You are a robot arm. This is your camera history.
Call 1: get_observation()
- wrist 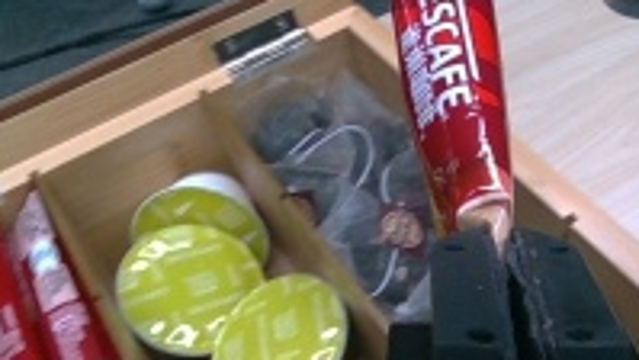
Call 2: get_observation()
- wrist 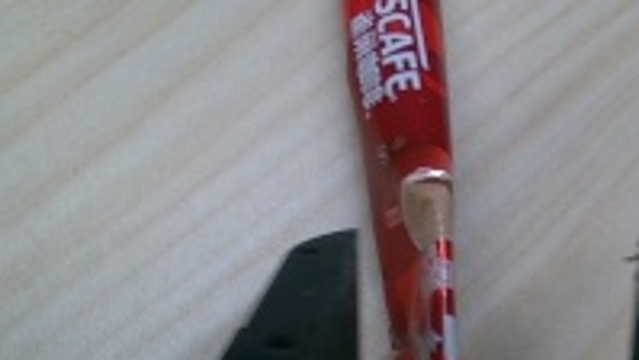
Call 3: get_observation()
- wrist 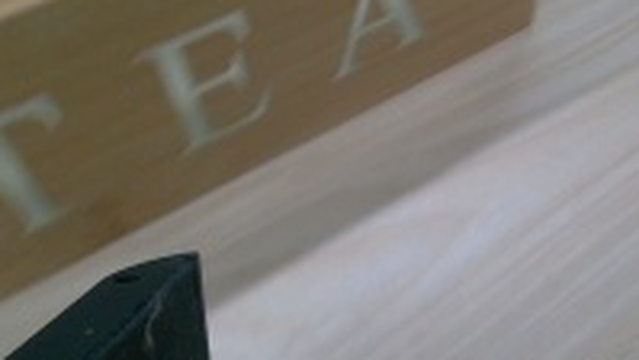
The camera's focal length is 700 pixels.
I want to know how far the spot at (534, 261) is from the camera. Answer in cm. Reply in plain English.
From the viewpoint of this photo, the spot at (534, 261) is 18.9 centimetres away.
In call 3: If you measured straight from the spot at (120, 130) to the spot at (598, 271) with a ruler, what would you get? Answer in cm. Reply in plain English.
The spot at (120, 130) and the spot at (598, 271) sit about 13.1 centimetres from each other.
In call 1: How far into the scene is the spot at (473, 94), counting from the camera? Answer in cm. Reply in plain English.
Looking through the camera, the spot at (473, 94) is about 13.5 centimetres away.
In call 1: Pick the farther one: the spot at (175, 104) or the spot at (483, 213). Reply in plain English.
Of the spot at (175, 104) and the spot at (483, 213), the more remote from the camera is the spot at (175, 104).
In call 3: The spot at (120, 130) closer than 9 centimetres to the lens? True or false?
False.
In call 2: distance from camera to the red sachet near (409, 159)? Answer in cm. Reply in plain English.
From the lens, the red sachet near (409, 159) is about 12.3 centimetres away.
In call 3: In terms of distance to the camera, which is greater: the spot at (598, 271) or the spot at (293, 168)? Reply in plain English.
When the spot at (598, 271) and the spot at (293, 168) are compared by camera distance, the farther is the spot at (293, 168).
